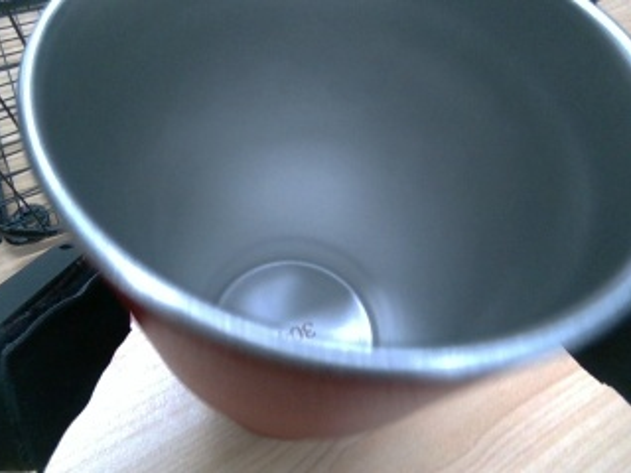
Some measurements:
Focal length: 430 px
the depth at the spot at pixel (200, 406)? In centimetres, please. The camera is 15.3 cm from the spot at pixel (200, 406).
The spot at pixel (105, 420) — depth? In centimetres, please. It's 14.6 cm away.
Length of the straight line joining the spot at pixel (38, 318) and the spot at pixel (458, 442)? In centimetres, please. Straight line: 14.9 cm.
